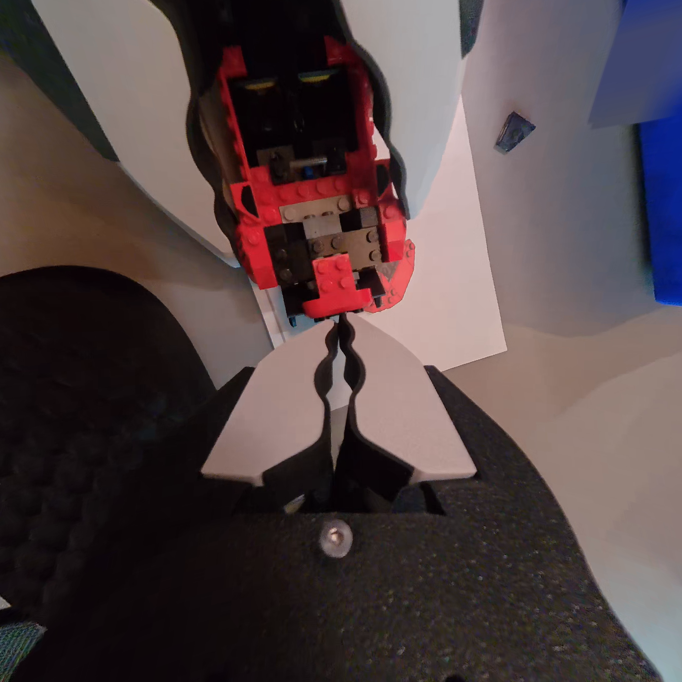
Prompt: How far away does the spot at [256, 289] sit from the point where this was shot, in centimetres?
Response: It's about 14.5 centimetres away.

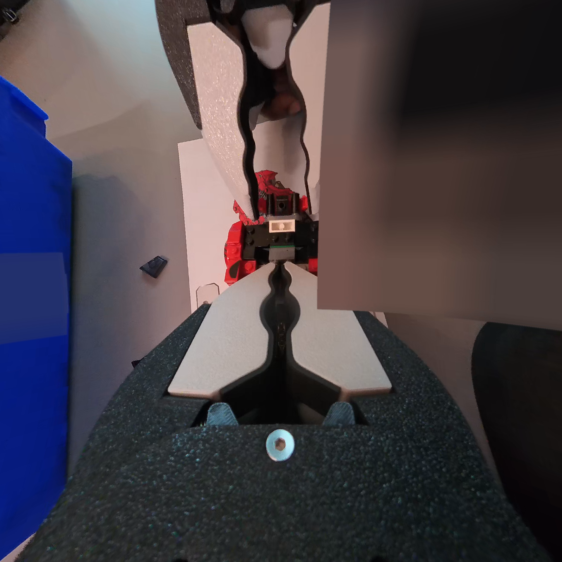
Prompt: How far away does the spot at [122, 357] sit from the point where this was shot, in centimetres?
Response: It's about 16.9 centimetres away.

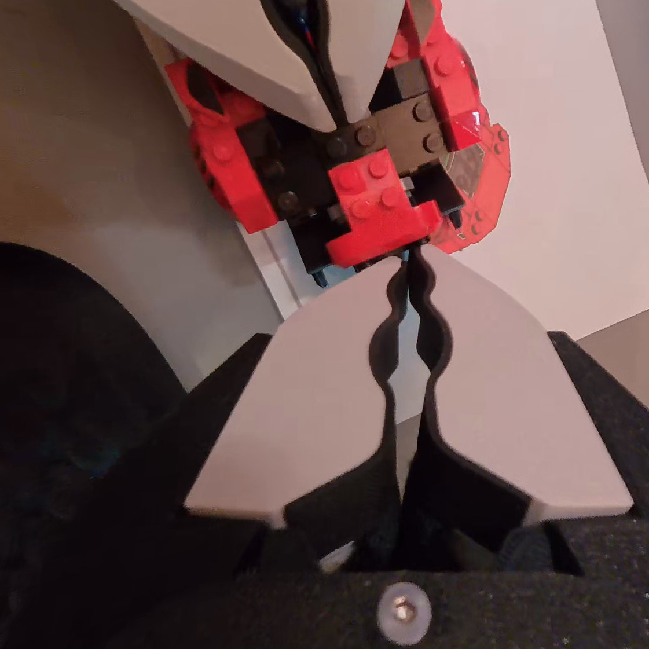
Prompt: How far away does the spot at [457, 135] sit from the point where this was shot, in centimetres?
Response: It's about 11.1 centimetres away.

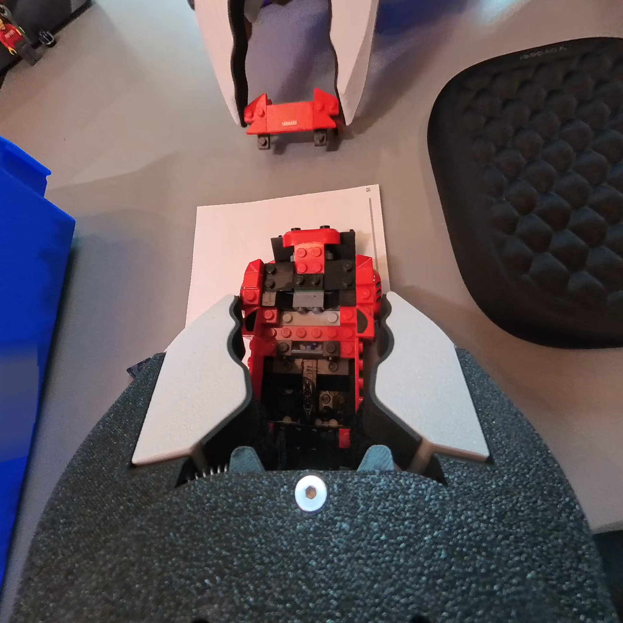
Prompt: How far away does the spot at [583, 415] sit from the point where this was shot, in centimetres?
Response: It's about 12.0 centimetres away.

